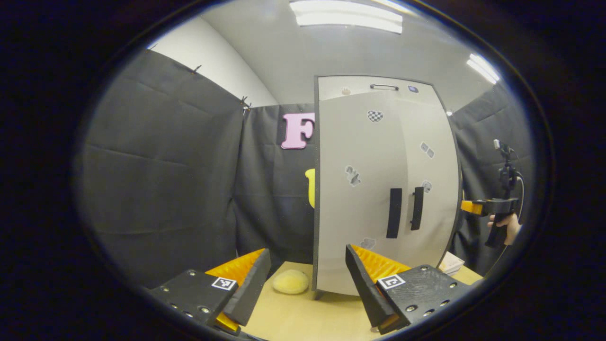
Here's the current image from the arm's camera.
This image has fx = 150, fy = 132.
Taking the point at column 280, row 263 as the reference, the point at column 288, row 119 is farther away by 0.246 m.
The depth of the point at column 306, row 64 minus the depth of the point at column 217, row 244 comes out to 0.790 m.
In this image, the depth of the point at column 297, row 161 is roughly 1.010 m.
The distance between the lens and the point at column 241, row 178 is 1.001 m.
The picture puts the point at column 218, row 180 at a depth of 0.893 m.
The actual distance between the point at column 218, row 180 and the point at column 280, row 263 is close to 0.758 m.
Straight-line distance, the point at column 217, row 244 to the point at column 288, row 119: 1.138 m.
